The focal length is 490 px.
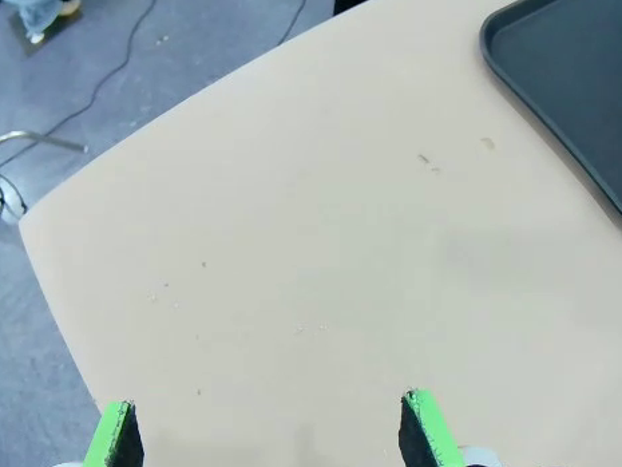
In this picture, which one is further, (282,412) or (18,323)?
(18,323)

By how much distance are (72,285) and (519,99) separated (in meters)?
0.417

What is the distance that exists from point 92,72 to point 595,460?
1.876 m

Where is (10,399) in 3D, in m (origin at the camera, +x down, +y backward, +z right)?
(0.524, -1.302, -0.980)

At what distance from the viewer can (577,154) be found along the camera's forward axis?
1.192 ft

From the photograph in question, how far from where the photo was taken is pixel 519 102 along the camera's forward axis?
392mm

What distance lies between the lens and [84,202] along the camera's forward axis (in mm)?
397

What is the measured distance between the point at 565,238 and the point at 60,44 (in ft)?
6.626

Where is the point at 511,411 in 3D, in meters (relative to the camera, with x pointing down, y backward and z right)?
(0.123, -0.308, 0.144)

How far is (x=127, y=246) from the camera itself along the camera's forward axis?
379mm

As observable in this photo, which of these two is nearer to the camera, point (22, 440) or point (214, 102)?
point (214, 102)

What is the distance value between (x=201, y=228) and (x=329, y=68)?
0.181m

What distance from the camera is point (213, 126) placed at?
40.9 centimetres

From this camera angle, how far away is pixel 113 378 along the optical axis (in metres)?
0.343

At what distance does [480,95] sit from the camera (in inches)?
15.63

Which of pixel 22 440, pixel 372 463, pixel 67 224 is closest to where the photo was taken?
pixel 372 463

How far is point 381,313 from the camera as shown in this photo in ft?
1.122

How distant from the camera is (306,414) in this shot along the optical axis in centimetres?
32.2

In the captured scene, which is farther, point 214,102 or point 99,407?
point 214,102

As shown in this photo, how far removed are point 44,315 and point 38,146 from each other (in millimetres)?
627

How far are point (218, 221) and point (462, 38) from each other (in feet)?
0.923

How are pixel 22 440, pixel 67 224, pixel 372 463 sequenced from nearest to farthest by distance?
pixel 372 463, pixel 67 224, pixel 22 440

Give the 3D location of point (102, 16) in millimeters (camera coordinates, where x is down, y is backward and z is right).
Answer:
(-921, -1762, -849)
